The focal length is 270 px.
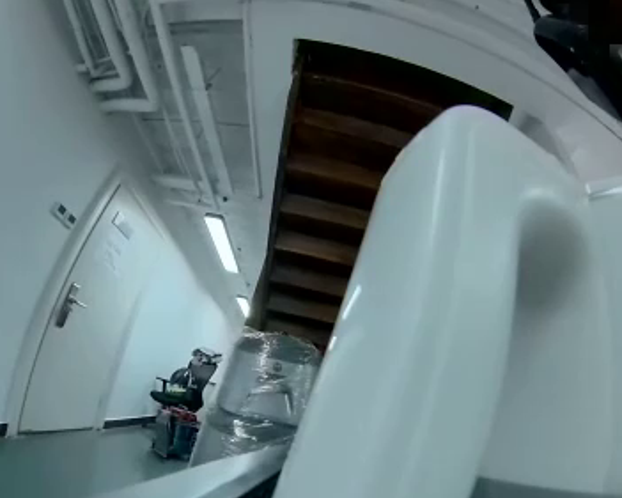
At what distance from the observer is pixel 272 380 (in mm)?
1170

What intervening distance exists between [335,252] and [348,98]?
1.026 meters

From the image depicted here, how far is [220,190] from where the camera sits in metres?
2.555

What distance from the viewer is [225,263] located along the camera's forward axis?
3.644 m

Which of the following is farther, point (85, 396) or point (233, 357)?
point (85, 396)

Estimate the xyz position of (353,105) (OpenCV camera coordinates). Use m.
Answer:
(0.251, -0.888, 1.599)

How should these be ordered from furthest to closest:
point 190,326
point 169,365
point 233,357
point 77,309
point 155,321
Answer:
point 190,326 → point 169,365 → point 155,321 → point 77,309 → point 233,357

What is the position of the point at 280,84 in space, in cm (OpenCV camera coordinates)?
(-18.0, -99.6, 154.7)

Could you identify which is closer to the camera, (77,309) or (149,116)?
(77,309)

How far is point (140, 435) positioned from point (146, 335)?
1174mm

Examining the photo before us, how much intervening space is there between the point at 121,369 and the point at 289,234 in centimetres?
230.5

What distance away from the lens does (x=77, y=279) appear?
1.710 m

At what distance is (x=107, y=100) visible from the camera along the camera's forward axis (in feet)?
5.340

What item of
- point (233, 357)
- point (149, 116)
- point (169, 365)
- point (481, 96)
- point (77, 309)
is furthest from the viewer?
point (169, 365)

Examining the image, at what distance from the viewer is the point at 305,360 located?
4.104ft

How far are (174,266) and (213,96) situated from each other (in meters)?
2.128

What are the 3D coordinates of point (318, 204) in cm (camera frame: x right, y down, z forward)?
(4.8, -31.0, 188.6)

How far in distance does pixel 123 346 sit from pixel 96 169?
171.9cm

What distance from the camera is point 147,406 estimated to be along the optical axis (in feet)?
9.303

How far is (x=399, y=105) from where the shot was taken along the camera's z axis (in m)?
1.519

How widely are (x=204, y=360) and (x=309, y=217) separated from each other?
8.773 feet

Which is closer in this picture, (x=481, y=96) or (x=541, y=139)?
(x=541, y=139)

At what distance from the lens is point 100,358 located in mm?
1986
